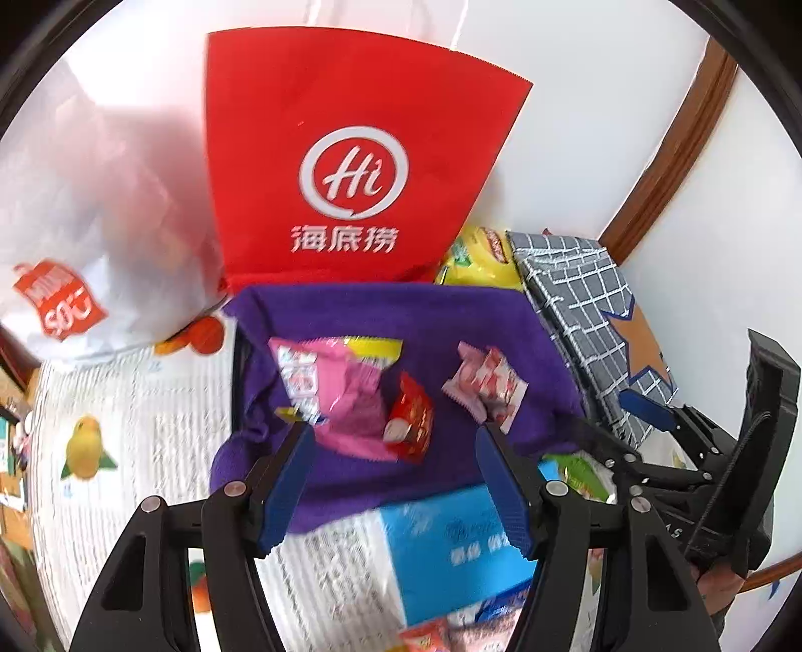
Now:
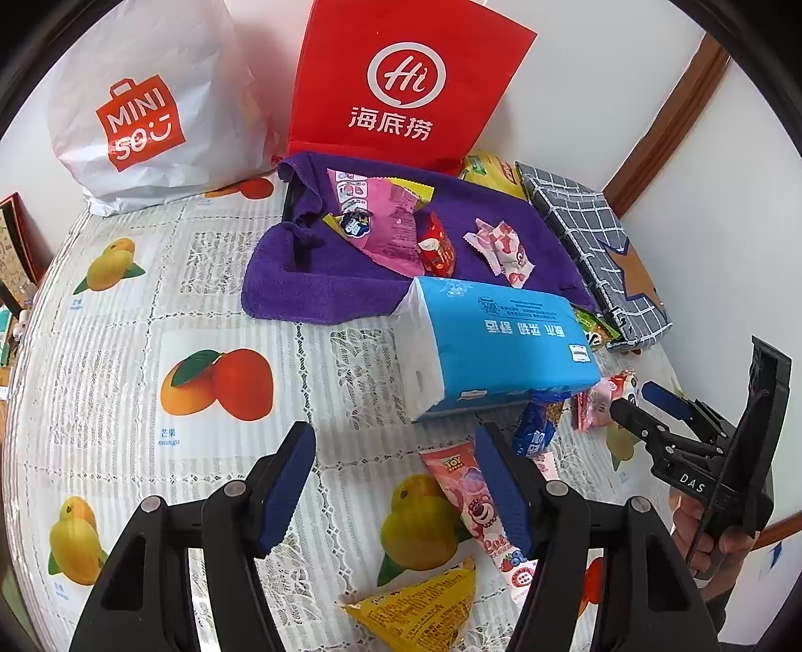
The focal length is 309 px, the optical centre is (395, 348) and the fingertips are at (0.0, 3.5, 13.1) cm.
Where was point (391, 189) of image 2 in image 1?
[346, 373]
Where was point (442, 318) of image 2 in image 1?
[404, 563]
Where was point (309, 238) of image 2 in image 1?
[264, 438]
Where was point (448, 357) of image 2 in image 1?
[410, 599]
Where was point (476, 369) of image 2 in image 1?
[437, 603]
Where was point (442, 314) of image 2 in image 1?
[406, 556]
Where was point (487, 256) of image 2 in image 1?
[470, 406]
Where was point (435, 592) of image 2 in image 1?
out of view
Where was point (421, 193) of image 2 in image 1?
[387, 353]
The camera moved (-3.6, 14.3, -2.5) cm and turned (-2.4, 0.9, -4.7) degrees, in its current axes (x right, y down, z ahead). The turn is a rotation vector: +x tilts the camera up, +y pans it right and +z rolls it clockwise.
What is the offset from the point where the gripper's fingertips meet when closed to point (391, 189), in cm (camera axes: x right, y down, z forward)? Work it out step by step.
Match in image 1: (346, 373)
Lens distortion: too large to triangulate
Depth by eye ≈ 24.0 cm
Right of the camera ≈ -0.3 cm
Down from the camera ≈ -13.7 cm
Offset = (right, down, depth) − fingertips = (-0.3, -13.7, 24.0) − (0.0, 3.5, 13.1) = (-0.3, -17.2, 10.9) cm
Would closing now pinch that exact spot? no
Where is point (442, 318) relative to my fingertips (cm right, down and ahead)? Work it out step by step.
Match in image 1: (404, 563)
Lens distortion: too large to triangulate
Depth by eye ≈ 18.6 cm
Right of the camera = (x − centre x) × depth ÷ focal length = (442 − 395) × 18.6 ÷ 309 = 2.8 cm
Down from the camera = (y − centre y) × depth ÷ focal length = (318 − 348) × 18.6 ÷ 309 = -1.8 cm
Offset = (right, down, depth) − fingertips = (2.8, -1.8, 18.6) − (0.0, 3.5, 13.1) = (2.8, -5.3, 5.5) cm
Would closing now pinch that exact spot? no
